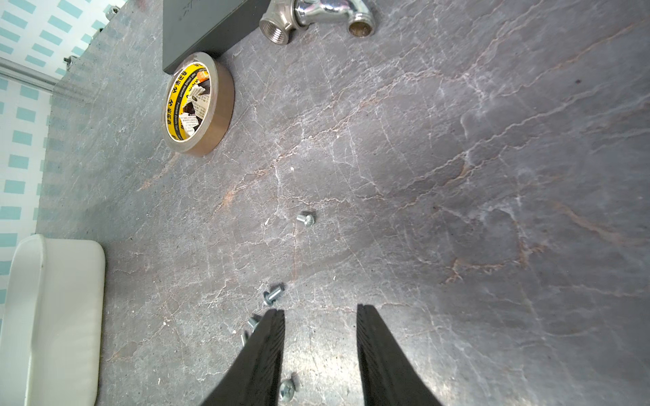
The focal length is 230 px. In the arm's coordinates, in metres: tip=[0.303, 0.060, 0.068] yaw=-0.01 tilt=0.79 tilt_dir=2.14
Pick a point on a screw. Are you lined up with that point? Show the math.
Screw: at (272, 296)
Where the gripper would land if lowered straight down: (367, 294)
Offset right in the image ≈ -0.077 m
Offset up in the image ≈ -0.009 m
Image right, in the arm's axes = (cos(yaw), sin(yaw)) = (cos(-0.01), sin(-0.01)) = (1.000, -0.010)
Image up, in the arm's axes = (-sin(yaw), cos(yaw)) = (0.010, 1.000)
Move = offset right × image right + offset up × image up = -0.077 × (1.000, -0.010) + (-0.009) × (0.010, 1.000) = (-0.077, -0.008) m
New position = tip + move = (0.303, 0.060) + (-0.077, -0.008) = (0.226, 0.052) m
Distance to move = √((-0.077)² + (-0.008)²) = 0.077 m
Lined up (within 0.02 m)? 0.077 ≥ 0.02, so no
